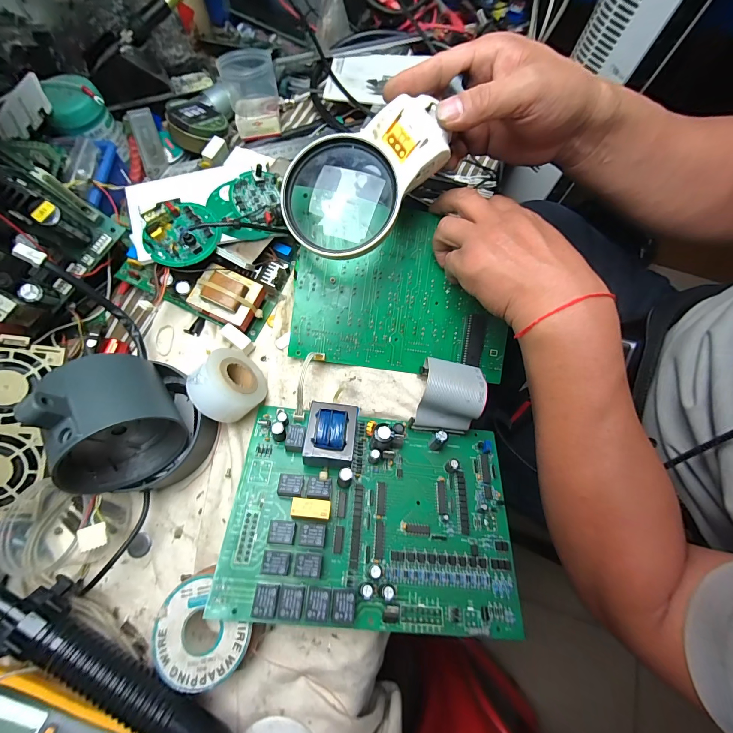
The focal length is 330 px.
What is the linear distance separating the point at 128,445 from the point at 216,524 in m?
0.099

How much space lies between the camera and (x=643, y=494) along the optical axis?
209mm

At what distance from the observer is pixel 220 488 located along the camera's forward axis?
289mm

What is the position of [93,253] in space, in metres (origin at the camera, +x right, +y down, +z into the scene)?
(-0.262, -0.108, 0.312)

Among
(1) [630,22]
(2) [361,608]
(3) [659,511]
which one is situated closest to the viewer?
(3) [659,511]

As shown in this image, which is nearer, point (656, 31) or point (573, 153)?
point (573, 153)

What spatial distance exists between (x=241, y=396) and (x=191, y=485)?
0.099 m

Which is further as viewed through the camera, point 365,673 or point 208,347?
point 208,347

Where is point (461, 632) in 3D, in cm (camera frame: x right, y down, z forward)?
(6.8, 19.0, 23.4)

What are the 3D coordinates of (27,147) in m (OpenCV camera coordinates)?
(-0.316, -0.204, 0.304)

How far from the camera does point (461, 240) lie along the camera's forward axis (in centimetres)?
26.9

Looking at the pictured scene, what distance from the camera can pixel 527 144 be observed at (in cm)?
26.6

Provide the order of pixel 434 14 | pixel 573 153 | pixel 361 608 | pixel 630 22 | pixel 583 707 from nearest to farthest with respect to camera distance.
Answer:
1. pixel 361 608
2. pixel 573 153
3. pixel 434 14
4. pixel 630 22
5. pixel 583 707

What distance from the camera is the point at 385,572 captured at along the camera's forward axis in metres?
0.249

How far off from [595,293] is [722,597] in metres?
0.184

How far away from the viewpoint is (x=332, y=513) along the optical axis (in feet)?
0.873

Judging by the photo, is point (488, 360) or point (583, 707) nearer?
point (488, 360)

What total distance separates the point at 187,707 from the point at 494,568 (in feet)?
0.766

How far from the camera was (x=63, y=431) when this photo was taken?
203 millimetres

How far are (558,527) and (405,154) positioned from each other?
306mm

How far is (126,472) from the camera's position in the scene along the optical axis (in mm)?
261

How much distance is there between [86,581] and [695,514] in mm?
517

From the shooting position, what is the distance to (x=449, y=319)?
0.331 metres
